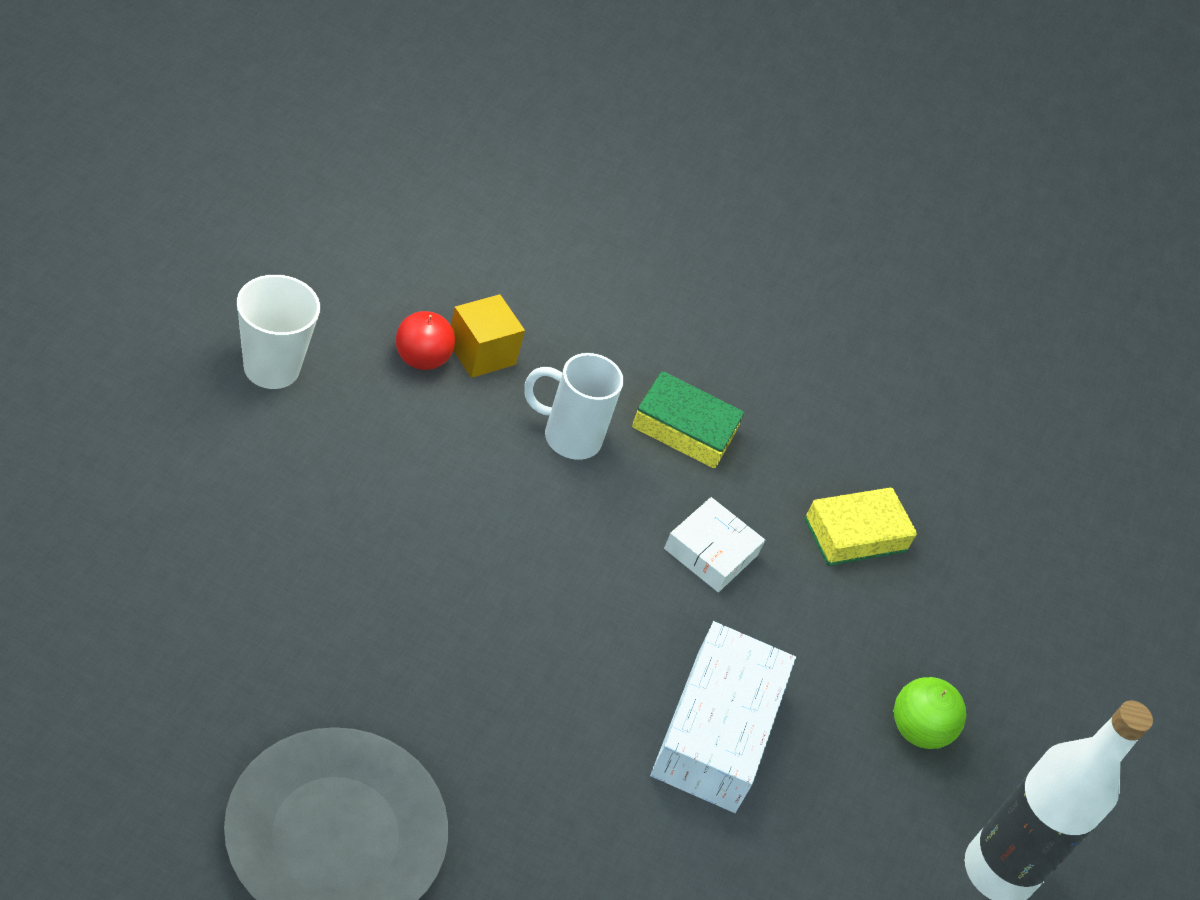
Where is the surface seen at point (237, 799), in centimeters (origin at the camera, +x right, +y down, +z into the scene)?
(-33.0, 31.8, 156.5)

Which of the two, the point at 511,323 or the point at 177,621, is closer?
the point at 177,621

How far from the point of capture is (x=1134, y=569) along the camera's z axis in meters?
2.009

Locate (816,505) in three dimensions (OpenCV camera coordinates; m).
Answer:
(0.241, 0.062, 1.917)

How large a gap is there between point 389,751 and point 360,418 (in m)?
0.424

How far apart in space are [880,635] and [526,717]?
0.415 metres

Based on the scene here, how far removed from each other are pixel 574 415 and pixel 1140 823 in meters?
0.732

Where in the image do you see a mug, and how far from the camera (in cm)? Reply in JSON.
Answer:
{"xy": [579, 404], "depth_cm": 186.1}

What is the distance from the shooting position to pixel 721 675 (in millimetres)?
1714

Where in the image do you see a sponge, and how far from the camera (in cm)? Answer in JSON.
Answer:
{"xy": [860, 526], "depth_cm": 191.0}

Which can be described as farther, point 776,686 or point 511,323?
point 511,323

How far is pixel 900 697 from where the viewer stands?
1767mm

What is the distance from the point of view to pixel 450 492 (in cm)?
186.2

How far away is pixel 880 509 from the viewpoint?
6.341 feet

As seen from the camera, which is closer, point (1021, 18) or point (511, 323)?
point (511, 323)

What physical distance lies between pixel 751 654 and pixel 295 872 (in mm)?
498

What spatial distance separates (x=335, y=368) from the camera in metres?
1.938

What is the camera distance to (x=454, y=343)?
6.399 feet

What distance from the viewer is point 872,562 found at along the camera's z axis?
1.929 meters
